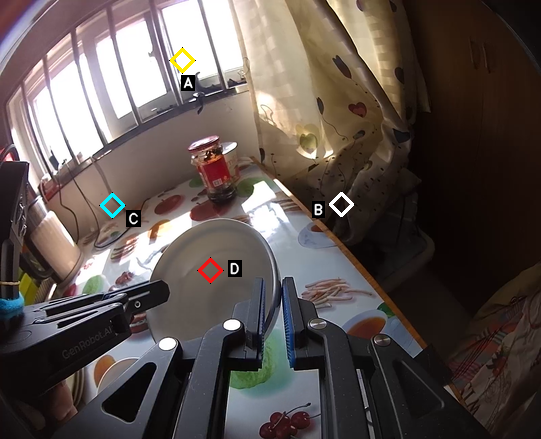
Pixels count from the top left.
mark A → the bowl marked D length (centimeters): 69
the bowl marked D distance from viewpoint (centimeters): 16
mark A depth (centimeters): 46
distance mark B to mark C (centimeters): 73
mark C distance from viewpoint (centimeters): 56
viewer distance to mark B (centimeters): 50
